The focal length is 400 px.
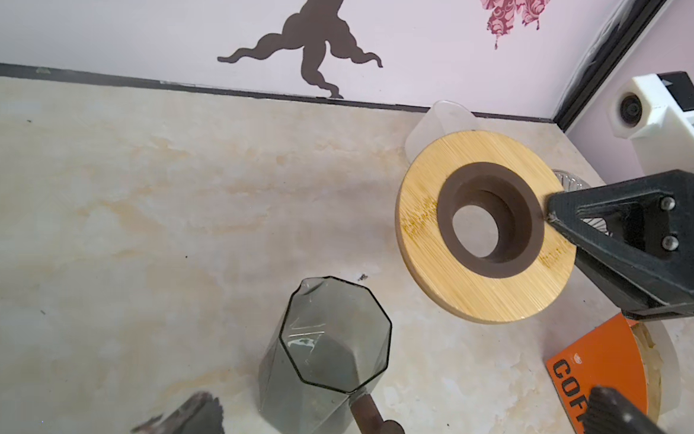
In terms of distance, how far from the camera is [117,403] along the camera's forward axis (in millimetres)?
328

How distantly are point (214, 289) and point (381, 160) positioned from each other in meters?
0.289

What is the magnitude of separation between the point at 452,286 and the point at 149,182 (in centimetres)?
37.1

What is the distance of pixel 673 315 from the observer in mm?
208

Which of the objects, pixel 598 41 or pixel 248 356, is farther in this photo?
pixel 598 41

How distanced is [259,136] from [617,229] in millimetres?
434

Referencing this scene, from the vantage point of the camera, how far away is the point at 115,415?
1.060 feet

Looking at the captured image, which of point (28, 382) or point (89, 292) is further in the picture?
point (89, 292)

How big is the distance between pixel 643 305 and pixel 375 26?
1.757ft

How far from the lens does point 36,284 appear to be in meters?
0.365

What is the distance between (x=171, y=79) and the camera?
58.2 centimetres

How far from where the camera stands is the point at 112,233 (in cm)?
40.7

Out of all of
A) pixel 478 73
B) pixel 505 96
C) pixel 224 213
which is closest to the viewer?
pixel 224 213

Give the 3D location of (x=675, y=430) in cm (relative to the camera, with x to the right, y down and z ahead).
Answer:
(38.3, 23.3, 42.7)

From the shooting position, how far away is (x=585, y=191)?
0.673ft

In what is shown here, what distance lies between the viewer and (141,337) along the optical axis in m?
0.358

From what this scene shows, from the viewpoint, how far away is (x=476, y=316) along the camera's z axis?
0.622 ft

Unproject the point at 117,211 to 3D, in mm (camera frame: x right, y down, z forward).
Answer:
(-219, -7, 422)

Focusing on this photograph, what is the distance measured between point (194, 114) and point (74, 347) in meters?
0.289

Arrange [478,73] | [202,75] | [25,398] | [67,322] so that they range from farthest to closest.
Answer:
[478,73], [202,75], [67,322], [25,398]

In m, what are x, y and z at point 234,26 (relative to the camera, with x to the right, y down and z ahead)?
(-0.149, -0.247, 0.557)

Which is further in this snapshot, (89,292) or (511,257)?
(89,292)

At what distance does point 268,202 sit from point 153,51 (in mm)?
261
